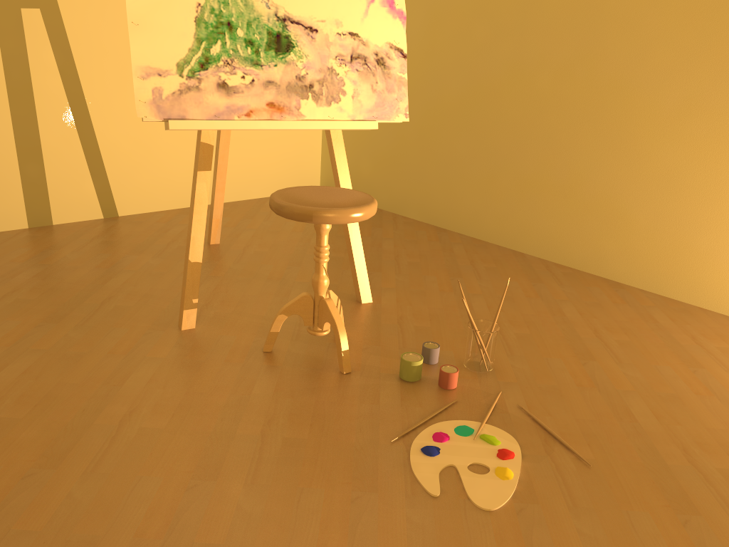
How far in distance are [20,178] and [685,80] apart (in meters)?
3.22

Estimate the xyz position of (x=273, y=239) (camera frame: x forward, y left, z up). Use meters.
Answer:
(3.42, 0.50, 0.18)

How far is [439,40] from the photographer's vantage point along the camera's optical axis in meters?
3.62

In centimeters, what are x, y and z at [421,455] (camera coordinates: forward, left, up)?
(166, -15, -48)

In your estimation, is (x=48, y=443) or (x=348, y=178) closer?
(x=48, y=443)

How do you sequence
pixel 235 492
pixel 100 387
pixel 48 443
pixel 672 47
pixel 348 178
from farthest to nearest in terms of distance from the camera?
pixel 672 47 > pixel 348 178 > pixel 100 387 > pixel 48 443 > pixel 235 492

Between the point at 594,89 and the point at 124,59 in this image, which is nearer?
the point at 594,89

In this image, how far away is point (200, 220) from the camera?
227cm

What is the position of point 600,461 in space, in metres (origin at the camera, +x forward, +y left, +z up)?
(1.70, -0.63, -0.50)

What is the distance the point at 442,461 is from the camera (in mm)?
1643

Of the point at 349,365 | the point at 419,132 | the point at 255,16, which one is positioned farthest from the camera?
the point at 419,132

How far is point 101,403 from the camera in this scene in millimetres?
1812

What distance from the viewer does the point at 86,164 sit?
3.46 m

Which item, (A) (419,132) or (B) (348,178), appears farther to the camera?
(A) (419,132)

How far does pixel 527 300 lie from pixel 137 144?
235cm

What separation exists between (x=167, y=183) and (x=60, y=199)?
0.62m

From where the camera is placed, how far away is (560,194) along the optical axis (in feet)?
10.7

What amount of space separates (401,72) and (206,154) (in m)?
0.85

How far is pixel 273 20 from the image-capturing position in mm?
2244

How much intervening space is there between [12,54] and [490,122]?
8.03 ft

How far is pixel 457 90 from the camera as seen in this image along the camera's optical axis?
11.8 feet

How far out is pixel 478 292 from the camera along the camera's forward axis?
285cm

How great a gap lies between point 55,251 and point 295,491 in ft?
6.88
